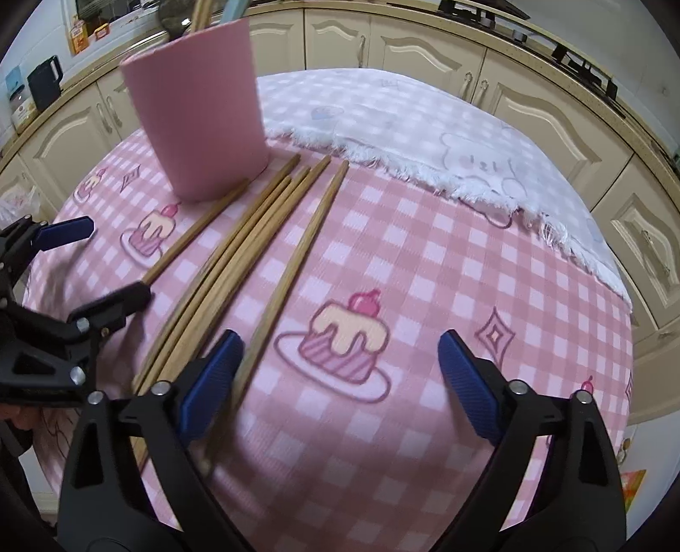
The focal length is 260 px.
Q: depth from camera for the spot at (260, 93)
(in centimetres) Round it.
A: 24 cm
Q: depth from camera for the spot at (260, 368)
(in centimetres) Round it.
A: 11 cm
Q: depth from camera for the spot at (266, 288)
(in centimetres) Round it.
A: 13 cm
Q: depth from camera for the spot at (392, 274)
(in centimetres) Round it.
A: 14 cm
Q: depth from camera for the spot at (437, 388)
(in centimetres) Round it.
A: 11 cm
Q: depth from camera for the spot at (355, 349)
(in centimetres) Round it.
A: 12 cm
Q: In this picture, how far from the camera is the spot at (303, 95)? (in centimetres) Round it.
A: 23 cm
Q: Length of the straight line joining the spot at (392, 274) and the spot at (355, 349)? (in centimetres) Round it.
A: 4 cm
